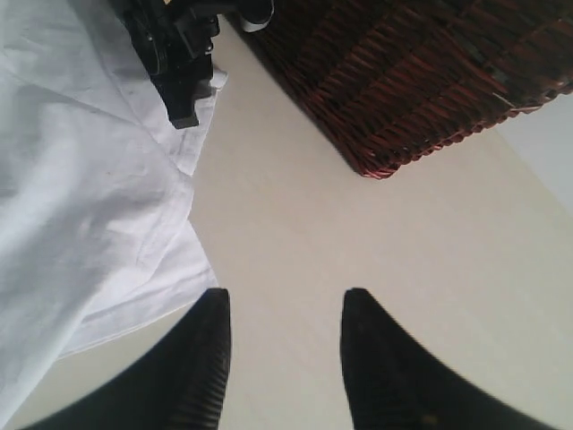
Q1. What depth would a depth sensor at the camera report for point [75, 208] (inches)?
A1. about 14.7 inches

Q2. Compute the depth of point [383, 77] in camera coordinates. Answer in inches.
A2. about 15.7 inches

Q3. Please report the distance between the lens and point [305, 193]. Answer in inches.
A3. about 18.8 inches

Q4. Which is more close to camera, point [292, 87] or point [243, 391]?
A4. point [243, 391]

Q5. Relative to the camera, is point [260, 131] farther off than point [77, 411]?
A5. yes

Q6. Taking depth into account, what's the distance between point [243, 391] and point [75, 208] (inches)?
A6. about 8.4 inches

